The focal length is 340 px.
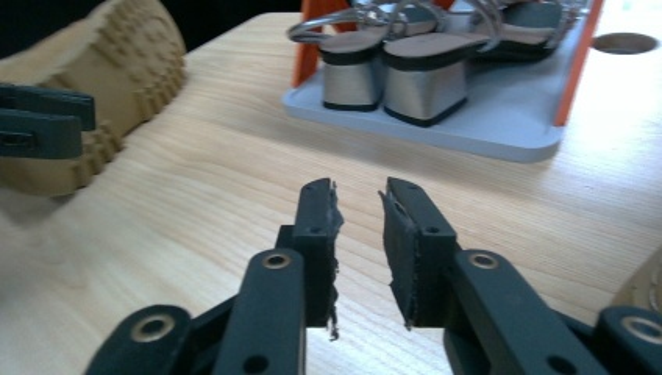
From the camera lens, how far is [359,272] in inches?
7.46

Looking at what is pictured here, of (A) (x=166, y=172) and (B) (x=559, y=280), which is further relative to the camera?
(A) (x=166, y=172)

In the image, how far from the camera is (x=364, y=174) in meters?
0.249

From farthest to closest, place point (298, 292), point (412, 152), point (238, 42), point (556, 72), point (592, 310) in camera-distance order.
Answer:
point (238, 42) > point (556, 72) > point (412, 152) > point (592, 310) > point (298, 292)

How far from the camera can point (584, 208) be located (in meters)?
0.191

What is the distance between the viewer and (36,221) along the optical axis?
285 mm

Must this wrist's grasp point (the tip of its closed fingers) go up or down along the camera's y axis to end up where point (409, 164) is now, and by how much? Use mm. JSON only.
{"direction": "up", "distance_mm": 22}

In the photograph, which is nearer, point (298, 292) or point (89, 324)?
point (298, 292)

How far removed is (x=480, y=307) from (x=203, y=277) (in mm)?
185

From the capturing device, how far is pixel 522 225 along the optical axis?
7.54 inches

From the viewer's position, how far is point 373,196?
0.758ft

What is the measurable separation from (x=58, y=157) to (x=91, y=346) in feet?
0.346

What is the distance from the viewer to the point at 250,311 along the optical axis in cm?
5.7

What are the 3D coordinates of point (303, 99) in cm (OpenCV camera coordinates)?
(-2.5, -8.5, 33.0)

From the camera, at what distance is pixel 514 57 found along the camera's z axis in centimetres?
29.0

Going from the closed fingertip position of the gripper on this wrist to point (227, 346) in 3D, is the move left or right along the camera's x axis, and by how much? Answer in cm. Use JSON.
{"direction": "left", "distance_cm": 2.4}

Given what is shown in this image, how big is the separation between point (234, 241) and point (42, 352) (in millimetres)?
119

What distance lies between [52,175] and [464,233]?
0.329m

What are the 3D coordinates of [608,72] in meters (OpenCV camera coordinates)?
(0.233, -0.096, 0.282)

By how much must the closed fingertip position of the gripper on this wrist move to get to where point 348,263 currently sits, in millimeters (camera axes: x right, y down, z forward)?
(2, 37, 83)

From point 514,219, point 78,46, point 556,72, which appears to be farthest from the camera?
point 78,46

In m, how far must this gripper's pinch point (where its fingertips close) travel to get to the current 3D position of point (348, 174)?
0.141

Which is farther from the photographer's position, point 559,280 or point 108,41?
point 108,41

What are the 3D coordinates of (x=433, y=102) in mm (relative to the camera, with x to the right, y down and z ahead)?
(75, -61, 247)

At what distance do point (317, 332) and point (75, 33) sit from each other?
379 millimetres

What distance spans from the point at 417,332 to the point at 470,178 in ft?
0.365

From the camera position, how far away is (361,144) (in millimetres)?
276
